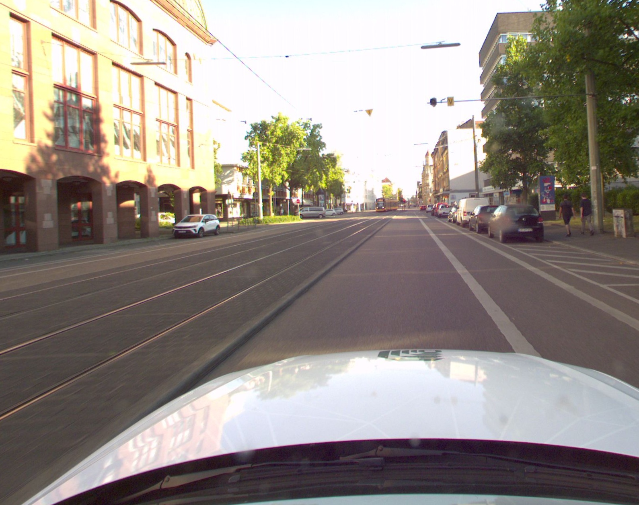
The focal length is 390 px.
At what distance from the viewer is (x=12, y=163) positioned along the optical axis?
1946 cm

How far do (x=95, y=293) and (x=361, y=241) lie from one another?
395 inches

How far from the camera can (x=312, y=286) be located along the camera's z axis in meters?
8.02

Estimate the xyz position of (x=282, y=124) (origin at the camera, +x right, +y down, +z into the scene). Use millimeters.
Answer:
(-4839, -18183, 56776)

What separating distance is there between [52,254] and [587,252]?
74.7 ft

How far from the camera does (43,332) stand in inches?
262

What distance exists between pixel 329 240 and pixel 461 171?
59706 millimetres

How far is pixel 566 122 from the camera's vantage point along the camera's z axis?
692 inches

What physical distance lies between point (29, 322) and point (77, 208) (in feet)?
73.3

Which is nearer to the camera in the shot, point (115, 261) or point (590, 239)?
point (590, 239)

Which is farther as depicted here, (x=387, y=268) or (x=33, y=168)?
(x=33, y=168)

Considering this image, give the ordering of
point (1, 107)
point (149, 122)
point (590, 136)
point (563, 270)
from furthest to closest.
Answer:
point (149, 122) > point (1, 107) > point (590, 136) > point (563, 270)

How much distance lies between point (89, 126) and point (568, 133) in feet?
82.7

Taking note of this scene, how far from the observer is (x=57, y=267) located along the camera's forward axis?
1738 cm

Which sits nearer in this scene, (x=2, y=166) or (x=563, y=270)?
(x=563, y=270)

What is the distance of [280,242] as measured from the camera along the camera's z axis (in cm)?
1956

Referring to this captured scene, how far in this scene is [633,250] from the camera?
957 centimetres

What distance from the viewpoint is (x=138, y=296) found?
8.68m

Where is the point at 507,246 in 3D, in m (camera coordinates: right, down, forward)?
(6.67, -0.13, 12.82)

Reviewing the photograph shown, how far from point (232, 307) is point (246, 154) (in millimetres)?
53101

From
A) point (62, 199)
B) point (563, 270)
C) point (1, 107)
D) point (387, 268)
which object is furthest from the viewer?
point (62, 199)

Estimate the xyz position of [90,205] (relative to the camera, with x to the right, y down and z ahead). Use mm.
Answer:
(-13839, -3131, 28081)

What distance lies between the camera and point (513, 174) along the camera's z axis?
2690 centimetres
